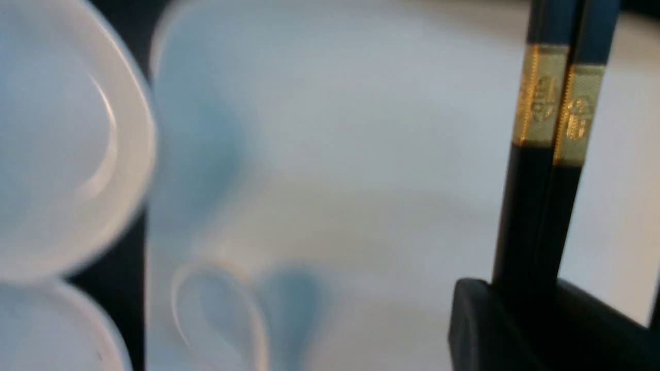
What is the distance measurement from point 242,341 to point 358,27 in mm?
167

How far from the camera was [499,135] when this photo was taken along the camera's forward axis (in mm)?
208

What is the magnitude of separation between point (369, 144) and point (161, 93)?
0.317 feet

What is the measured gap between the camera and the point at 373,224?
0.23 metres

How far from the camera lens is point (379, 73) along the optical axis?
0.20 metres

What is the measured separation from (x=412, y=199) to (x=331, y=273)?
0.06 meters

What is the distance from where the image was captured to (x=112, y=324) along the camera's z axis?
0.805ft

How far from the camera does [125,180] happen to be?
8.63 inches

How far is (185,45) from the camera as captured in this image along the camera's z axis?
8.10 inches

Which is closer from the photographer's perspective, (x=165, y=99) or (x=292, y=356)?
(x=165, y=99)

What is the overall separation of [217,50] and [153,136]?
0.05 metres

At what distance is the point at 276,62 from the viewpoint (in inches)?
8.09

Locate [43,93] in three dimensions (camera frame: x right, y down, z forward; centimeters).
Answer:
(-14.1, -4.8, 22.3)

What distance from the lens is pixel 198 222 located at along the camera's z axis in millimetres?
232

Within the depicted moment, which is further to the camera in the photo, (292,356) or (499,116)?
(292,356)

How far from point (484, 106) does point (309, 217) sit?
9.5 centimetres

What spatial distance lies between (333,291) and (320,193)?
0.170 feet

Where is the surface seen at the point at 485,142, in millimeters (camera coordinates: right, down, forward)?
(65, -23, 209)

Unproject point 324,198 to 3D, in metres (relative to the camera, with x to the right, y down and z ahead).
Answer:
(-0.007, 0.002, 0.224)

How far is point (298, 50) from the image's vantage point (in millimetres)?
203
